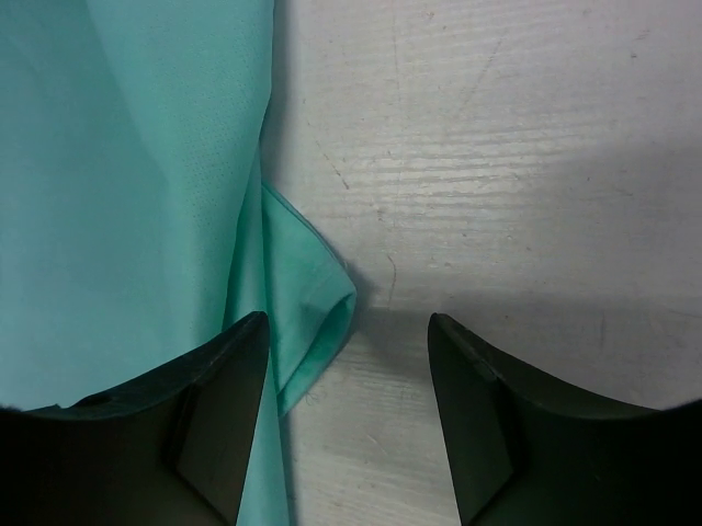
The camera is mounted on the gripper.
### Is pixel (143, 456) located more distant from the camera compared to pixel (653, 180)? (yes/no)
no

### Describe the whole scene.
A piece of turquoise fabric lies on the left side of a pale, scratched surface, with a folded corner sticking out towards the middle. Two dark gripper fingers reach in from the lower left and lower right. Soft shadows fall across the surface.

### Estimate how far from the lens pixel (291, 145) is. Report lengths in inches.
6.5 inches

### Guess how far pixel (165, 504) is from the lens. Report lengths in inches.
2.8 inches

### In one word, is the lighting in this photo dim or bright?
Dim

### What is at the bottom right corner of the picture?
It is a black gripper finger.

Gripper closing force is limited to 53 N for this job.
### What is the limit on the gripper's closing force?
53 N

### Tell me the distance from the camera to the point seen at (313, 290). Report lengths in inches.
6.5 inches

